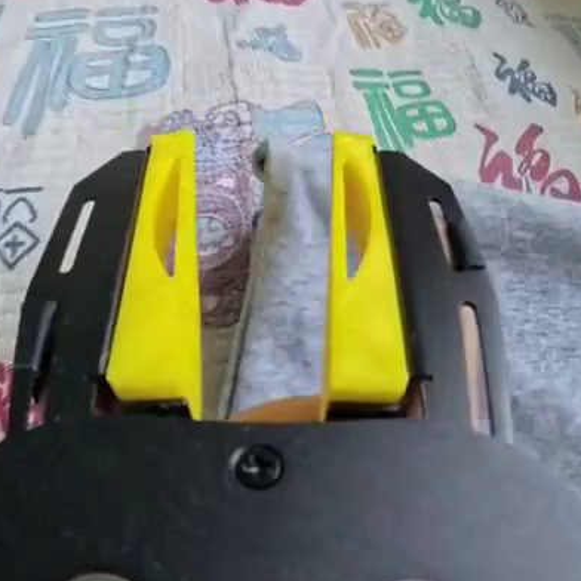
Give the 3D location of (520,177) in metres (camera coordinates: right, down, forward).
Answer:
(0.322, -0.136, 0.520)

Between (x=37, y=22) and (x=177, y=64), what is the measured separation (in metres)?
0.25

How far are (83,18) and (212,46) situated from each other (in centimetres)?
21.1

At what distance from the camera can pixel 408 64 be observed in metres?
0.56

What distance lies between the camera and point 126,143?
0.42 m

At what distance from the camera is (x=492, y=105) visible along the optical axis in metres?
0.56

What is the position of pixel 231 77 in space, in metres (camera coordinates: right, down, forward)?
(-0.074, -0.268, 0.482)

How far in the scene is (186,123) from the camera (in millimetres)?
440

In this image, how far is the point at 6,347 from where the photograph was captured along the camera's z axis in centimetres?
34.5

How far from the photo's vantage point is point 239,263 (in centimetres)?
40.2

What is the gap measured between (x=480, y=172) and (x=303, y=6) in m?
0.39

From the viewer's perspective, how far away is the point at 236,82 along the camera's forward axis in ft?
1.57

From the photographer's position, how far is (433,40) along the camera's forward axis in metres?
0.60

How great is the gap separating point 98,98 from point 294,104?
24.7 cm

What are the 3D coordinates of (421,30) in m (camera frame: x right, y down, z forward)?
(0.240, -0.429, 0.606)

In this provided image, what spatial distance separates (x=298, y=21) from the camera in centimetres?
55.3

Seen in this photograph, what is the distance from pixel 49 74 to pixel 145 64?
0.13 m

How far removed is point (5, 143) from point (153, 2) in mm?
332
